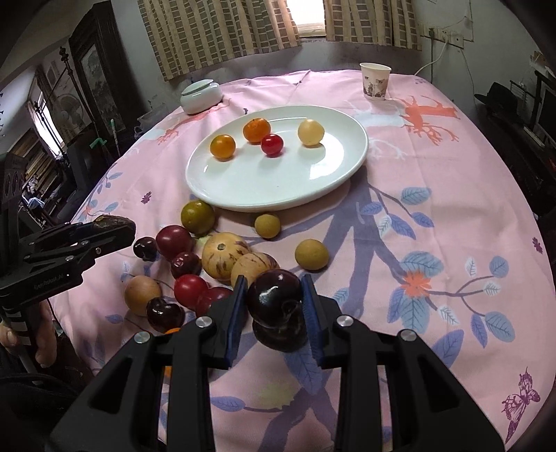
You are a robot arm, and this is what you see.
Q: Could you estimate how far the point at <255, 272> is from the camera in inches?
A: roughly 6.1 in
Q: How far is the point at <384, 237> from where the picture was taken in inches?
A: roughly 7.3 in
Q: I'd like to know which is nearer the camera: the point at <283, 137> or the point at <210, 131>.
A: the point at <283, 137>
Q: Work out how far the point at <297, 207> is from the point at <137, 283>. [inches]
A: roughly 7.5 in
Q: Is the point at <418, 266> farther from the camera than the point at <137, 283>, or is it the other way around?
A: the point at <137, 283>
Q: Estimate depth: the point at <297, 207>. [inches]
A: roughly 9.0 in
